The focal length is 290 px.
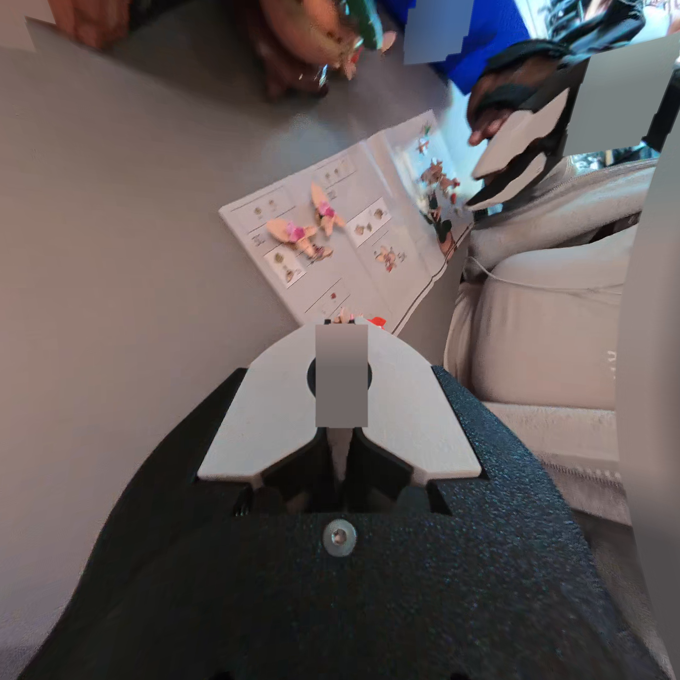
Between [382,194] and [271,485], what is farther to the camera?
[382,194]

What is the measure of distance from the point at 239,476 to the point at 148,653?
28 millimetres

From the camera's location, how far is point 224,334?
18.3 centimetres

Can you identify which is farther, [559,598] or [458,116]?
[458,116]

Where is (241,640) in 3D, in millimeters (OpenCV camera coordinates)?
(-14, 42, 39)

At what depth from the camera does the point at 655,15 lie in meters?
2.44

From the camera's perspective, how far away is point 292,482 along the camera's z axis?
7.0cm

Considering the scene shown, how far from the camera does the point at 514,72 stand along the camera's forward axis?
0.26 m

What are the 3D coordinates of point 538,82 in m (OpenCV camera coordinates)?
(0.163, -0.211, 0.234)

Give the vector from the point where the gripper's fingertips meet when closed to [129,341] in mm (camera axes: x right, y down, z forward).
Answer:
(-111, 10, 6)

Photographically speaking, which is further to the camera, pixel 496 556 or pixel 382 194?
pixel 382 194

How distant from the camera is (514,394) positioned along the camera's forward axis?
31.7 centimetres

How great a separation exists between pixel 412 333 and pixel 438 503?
0.27 meters

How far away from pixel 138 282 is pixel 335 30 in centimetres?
20.2

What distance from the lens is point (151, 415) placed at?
0.15 meters

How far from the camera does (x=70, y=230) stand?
5.48 inches

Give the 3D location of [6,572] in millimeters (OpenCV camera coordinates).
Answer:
(-135, 94, 115)

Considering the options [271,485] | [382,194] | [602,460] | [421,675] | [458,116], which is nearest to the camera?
[421,675]

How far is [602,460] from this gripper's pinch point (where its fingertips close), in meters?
0.27

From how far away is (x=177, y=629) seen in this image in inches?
1.59

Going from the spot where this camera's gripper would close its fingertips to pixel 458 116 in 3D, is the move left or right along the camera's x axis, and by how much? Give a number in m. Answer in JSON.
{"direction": "right", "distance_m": 0.194}

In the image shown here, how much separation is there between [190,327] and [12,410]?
0.08m

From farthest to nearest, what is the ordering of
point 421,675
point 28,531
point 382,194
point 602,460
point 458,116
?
point 458,116 → point 382,194 → point 602,460 → point 28,531 → point 421,675

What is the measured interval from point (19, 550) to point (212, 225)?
0.595 feet

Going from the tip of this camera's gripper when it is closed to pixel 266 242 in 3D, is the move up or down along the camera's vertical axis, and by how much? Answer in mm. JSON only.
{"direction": "up", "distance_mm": 63}

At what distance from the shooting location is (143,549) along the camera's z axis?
0.171 ft

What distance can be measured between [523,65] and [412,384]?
33.5 cm
